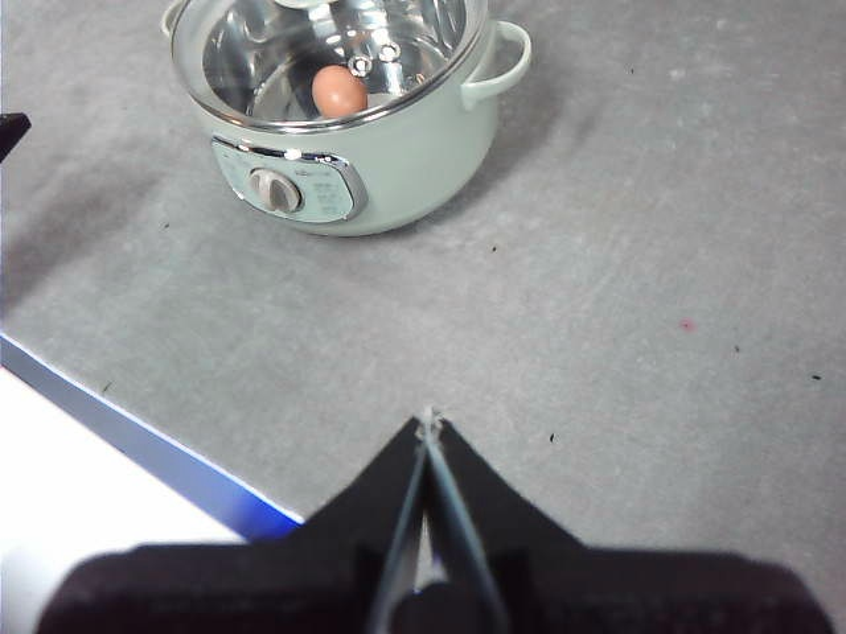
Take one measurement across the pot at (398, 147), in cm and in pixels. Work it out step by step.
Physical size ≈ 22.5 cm
Opposite edges: (201, 118), (497, 118)
Size in the image = 497 − 201 = 296 px
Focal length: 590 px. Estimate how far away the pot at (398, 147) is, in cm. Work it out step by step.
Depth = focal length × physical size / size in the image = 590 × 22.5 / 296 = 44.8 cm
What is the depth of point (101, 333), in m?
0.493
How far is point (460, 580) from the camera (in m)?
0.091
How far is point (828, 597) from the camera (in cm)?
34.6
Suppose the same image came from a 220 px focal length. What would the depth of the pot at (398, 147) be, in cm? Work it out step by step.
Depth = focal length × physical size / size in the image = 220 × 22.5 / 296 = 16.7 cm
